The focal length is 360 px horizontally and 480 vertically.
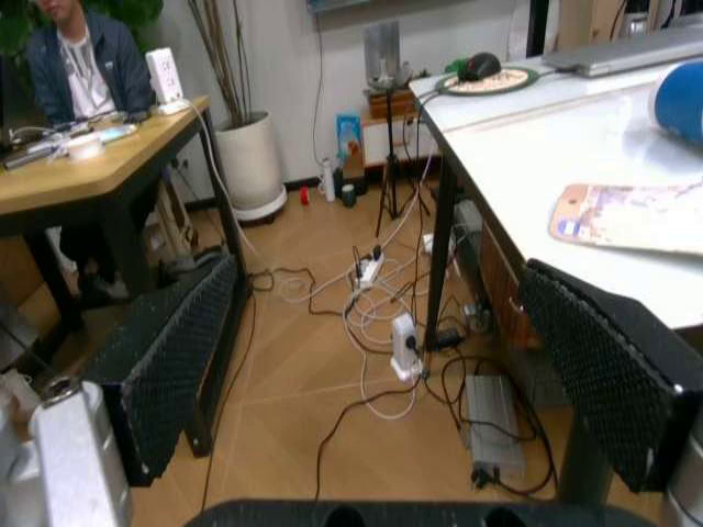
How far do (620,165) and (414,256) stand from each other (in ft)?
4.805

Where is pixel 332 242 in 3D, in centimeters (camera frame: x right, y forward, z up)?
(-10.8, 208.3, 9.4)

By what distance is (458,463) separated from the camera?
104.5 centimetres

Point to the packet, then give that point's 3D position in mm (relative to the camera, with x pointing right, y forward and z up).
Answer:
(631, 217), at (245, 310, 30)

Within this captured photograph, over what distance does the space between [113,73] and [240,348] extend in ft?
3.815

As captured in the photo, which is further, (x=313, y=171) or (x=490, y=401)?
(x=313, y=171)

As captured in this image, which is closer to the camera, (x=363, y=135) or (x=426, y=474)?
(x=426, y=474)

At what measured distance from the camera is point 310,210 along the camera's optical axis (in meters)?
2.442

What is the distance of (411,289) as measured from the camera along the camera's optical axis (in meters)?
1.661

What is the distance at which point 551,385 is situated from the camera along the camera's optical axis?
1091 mm

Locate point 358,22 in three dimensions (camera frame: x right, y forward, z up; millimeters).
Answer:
(51, 2322, 1182)

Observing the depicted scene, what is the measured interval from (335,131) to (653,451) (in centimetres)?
261.3

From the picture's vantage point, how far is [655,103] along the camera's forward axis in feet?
1.448

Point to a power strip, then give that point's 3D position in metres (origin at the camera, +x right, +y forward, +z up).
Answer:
[403,342], at (0.185, 1.243, -0.205)

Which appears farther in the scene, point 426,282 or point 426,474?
point 426,282

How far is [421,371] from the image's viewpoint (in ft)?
4.227

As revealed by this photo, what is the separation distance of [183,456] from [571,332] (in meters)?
1.355

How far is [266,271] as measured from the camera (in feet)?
6.439

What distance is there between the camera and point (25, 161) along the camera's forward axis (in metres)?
1.062
